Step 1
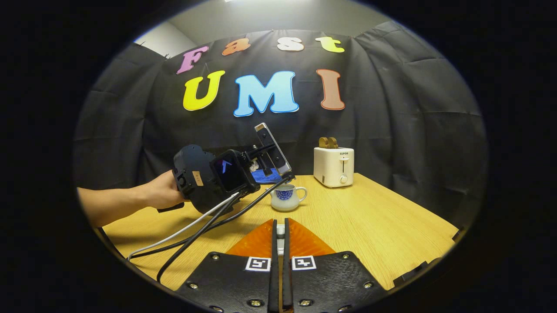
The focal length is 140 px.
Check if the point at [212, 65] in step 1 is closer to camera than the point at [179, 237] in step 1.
no

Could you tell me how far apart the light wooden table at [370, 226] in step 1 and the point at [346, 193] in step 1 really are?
I'd say 8.6 in.

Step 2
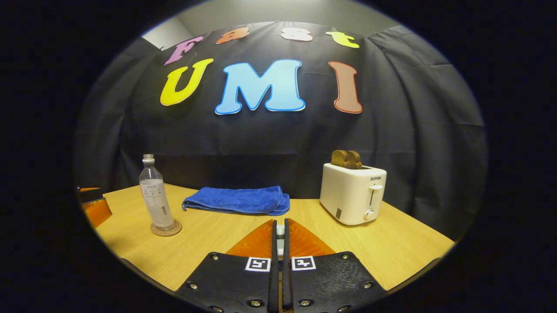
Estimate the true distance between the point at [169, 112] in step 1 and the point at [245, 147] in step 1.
25.9 in

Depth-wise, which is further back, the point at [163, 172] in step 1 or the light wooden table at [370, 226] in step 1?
The point at [163, 172] in step 1, it's more distant.

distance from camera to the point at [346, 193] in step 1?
About 16.9 in from the camera.

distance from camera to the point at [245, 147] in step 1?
The point at [245, 147] in step 1 sits about 28.7 in away.

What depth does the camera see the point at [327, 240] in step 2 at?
The point at [327, 240] in step 2 sits about 9.7 in away.

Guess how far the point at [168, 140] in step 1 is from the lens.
It's roughly 28.3 in from the lens.

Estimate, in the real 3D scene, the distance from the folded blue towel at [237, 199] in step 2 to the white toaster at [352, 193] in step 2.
Just about 13.7 in.

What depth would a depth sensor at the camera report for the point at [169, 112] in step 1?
About 27.2 in.

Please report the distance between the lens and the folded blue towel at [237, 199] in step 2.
About 16.9 in.

